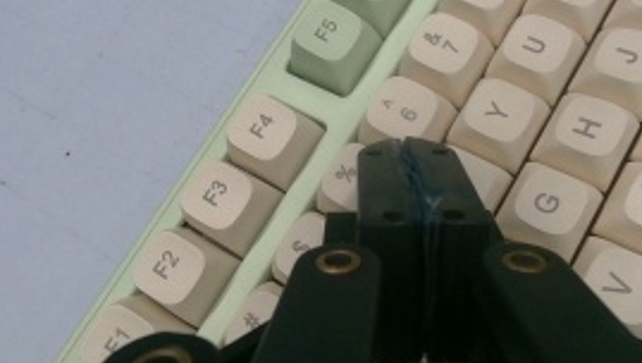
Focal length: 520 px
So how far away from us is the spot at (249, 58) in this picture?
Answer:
roughly 18.7 cm
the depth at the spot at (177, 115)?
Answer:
roughly 18.8 cm
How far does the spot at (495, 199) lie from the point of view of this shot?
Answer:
roughly 10.7 cm
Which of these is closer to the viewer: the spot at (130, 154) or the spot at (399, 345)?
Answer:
the spot at (399, 345)
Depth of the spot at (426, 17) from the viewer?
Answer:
roughly 13.0 cm
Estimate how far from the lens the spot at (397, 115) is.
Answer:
roughly 11.7 cm
